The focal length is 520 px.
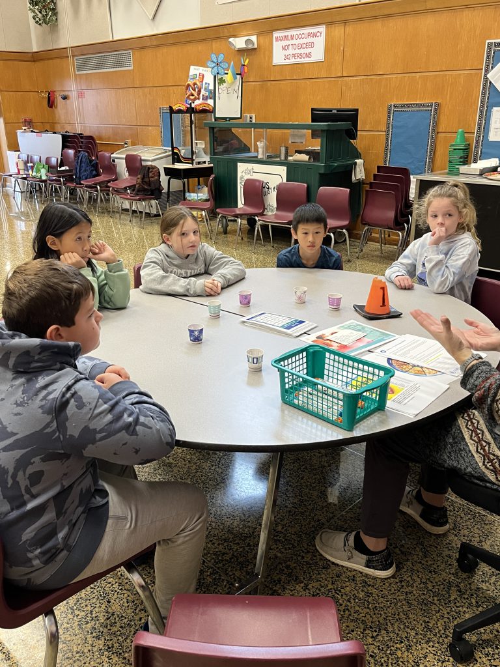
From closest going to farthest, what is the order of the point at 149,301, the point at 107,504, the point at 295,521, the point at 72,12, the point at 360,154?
the point at 107,504 → the point at 295,521 → the point at 149,301 → the point at 360,154 → the point at 72,12

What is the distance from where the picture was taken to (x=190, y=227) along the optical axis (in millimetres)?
2820

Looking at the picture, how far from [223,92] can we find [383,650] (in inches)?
314

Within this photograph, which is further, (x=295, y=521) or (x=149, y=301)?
(x=149, y=301)

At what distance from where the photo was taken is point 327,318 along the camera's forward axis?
2.33 metres

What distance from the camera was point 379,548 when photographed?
191 cm

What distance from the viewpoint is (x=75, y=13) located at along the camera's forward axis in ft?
37.1

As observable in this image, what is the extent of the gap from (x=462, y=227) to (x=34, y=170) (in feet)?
32.0

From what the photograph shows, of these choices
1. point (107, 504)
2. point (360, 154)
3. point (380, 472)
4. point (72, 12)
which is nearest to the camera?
point (107, 504)

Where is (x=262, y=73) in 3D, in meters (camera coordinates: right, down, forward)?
(0.20, -4.04, 8.15)

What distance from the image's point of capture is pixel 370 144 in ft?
23.5

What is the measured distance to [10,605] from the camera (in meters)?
1.21

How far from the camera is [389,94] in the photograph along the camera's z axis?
22.3ft

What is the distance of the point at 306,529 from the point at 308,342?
77 cm

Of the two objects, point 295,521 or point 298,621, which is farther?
point 295,521

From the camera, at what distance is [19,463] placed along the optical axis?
1.16 m

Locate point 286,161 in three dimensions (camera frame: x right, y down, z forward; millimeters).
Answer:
(471, -2246, 6840)

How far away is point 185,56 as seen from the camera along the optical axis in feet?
30.2

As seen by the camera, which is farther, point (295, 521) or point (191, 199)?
point (191, 199)

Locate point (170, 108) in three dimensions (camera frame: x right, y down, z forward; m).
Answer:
(-1.27, -3.60, 8.38)

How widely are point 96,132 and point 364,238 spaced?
7.79 meters

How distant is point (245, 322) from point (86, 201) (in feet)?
29.3

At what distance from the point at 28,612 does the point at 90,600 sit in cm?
68
